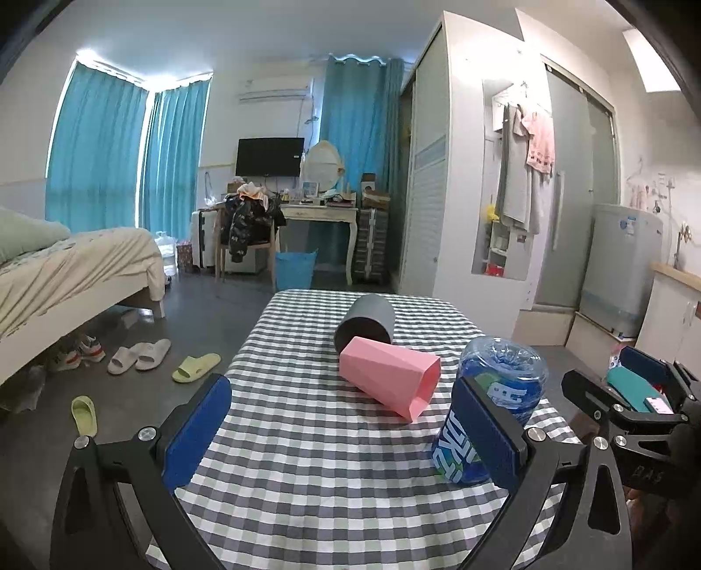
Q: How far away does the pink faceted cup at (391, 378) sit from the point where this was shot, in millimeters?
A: 241 millimeters
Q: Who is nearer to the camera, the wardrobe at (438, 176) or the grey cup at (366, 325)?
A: The grey cup
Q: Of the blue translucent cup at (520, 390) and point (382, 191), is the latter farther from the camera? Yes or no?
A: Yes
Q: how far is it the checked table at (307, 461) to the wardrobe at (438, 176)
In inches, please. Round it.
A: 59 inches
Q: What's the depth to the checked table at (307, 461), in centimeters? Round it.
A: 19 centimeters
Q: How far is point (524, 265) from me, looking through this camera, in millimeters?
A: 1311 millimeters
